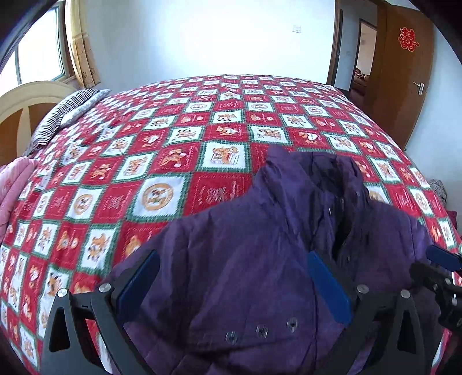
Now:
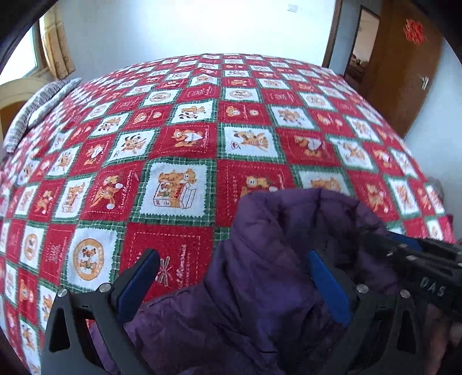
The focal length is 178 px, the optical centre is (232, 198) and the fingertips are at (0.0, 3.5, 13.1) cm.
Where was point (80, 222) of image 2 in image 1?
[151, 175]
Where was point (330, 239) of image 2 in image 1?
[323, 179]
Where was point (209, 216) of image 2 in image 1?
[248, 168]
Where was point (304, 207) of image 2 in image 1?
[304, 159]
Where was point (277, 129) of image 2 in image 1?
[287, 128]
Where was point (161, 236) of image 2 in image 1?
[218, 178]
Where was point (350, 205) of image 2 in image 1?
[332, 159]
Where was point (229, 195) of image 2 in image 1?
[259, 159]
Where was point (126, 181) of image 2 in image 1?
[188, 151]
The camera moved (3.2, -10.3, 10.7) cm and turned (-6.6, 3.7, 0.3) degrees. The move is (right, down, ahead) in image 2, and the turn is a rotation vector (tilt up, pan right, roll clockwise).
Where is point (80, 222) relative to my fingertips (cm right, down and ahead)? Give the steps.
Match in image 1: (151, 175)
Lens distortion: too large to triangulate
Depth ≈ 16.6 cm
Right of the camera ≈ -19.6 cm
Down from the camera ≈ 3.0 cm
Offset = (right, down, depth) − fingertips = (-19.6, 3.0, 16.6) − (0.0, 3.5, 13.1) = (-19.6, -0.5, 3.5) cm
If I closed now, would that point be between the fingertips? no
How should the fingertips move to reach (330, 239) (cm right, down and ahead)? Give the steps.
Match in image 1: (323, 179)
Lens distortion: too large to triangulate
Depth ≈ 15.0 cm
Right of the camera ≈ 9.5 cm
Down from the camera ≈ 3.9 cm
Offset = (right, down, depth) − fingertips = (9.5, 3.9, 15.0) − (0.0, 3.5, 13.1) = (9.5, 0.4, 1.9) cm
If I closed now, would that point be between the fingertips? no
